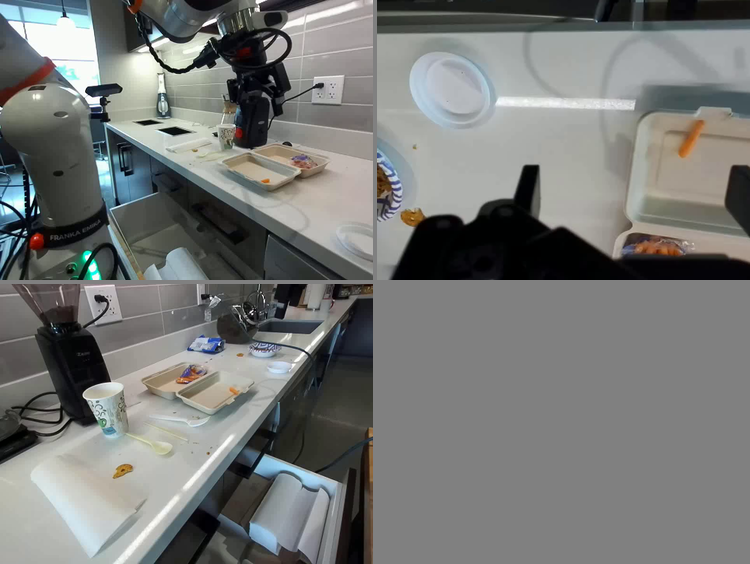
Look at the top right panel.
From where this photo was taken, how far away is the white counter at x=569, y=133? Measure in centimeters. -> I'd say 41.1 centimeters.
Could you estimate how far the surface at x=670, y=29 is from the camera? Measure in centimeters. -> Maybe 33.5 centimeters.
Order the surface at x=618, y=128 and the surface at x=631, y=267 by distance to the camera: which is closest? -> The surface at x=631, y=267 sits closer.
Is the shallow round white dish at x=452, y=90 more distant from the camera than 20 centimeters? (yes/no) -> Yes.
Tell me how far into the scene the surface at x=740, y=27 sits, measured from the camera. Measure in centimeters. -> Its depth is about 32.3 centimeters.
